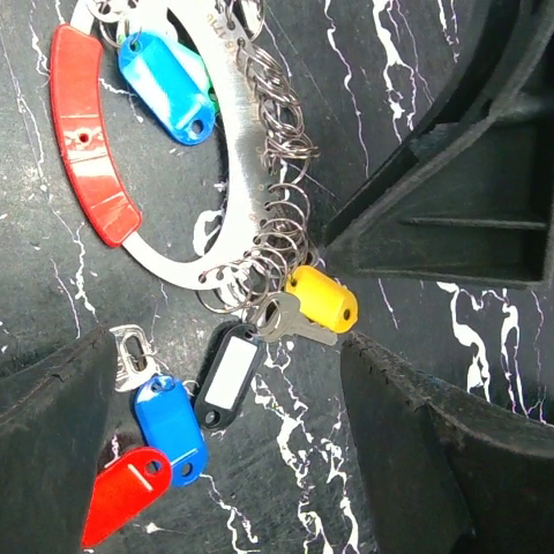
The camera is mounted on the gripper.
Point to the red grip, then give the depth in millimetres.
column 89, row 150, 185 mm
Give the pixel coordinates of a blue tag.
column 170, row 427
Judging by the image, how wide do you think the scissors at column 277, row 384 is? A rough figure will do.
Can't see any scissors.
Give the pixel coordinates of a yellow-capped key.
column 322, row 298
